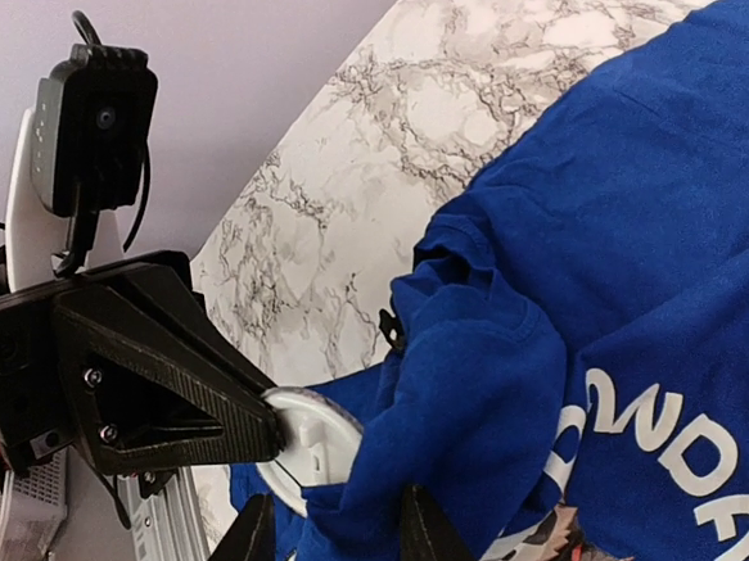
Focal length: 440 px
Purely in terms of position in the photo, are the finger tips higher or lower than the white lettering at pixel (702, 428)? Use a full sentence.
In the photo, the finger tips appear lower than the white lettering at pixel (702, 428).
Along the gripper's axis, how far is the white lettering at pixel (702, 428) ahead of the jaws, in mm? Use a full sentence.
In the pointing direction, the distance still to close between the jaws and the white lettering at pixel (702, 428) is 21 millimeters.
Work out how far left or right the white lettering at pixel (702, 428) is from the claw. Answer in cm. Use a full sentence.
Seen from the wrist camera, the white lettering at pixel (702, 428) is offset from the fingertips by 13.8 centimeters right.
